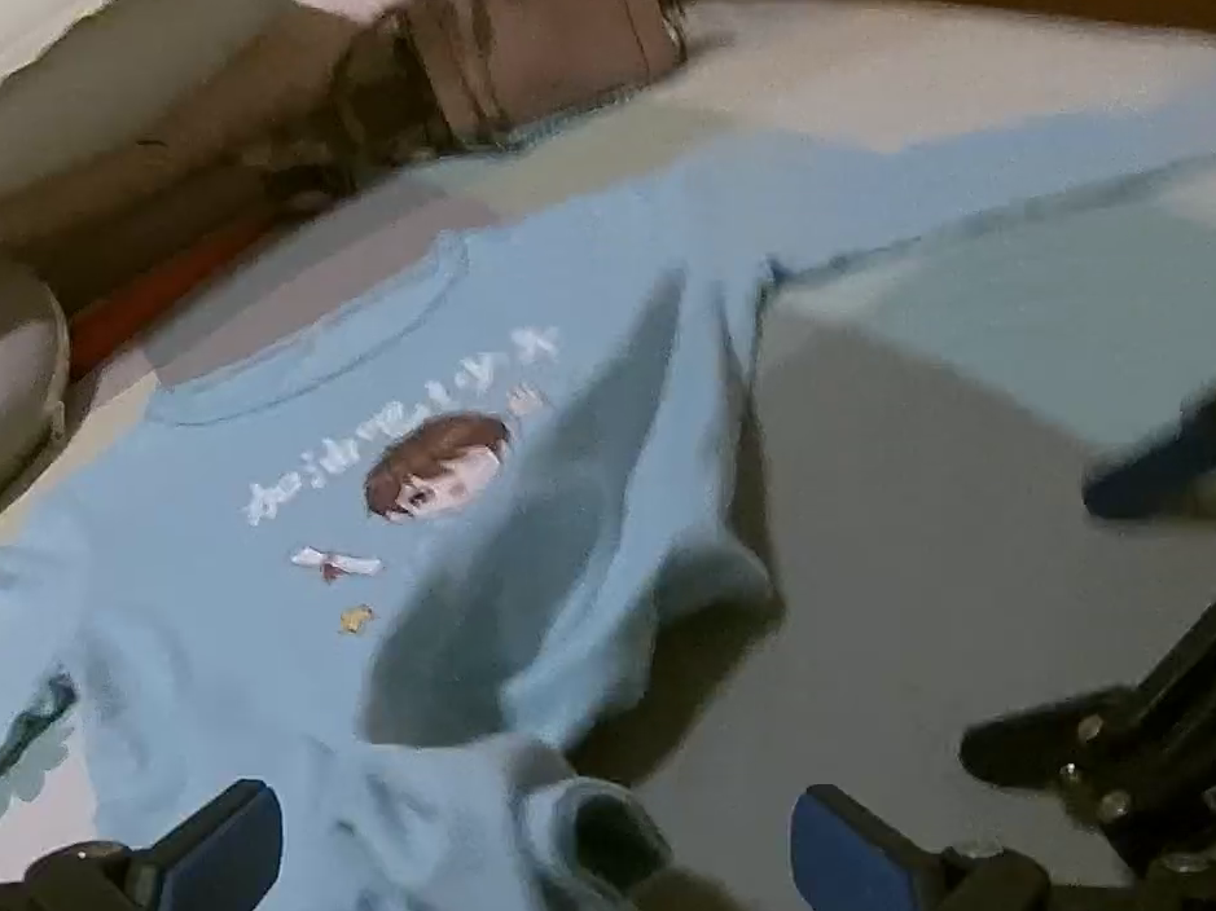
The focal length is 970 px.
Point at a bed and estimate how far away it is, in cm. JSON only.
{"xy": [909, 419], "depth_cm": 32.0}
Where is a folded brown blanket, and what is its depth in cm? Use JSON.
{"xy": [538, 22], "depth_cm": 68.7}
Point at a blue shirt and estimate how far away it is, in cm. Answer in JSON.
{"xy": [354, 549], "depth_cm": 36.6}
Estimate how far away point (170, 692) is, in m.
0.341
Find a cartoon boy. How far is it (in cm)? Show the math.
Position in the image: (440, 469)
Opposite edges: (373, 511), (500, 422)
Span in pixels = sqrt((500 - 373)**2 + (511 - 422)**2) = 155 px
True span ~ 6.4 cm
Depth = focal length * true span / span in pixels = 970 * 6.4 / 155 = 40.1 cm
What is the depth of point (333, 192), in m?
0.708
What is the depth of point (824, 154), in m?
0.512
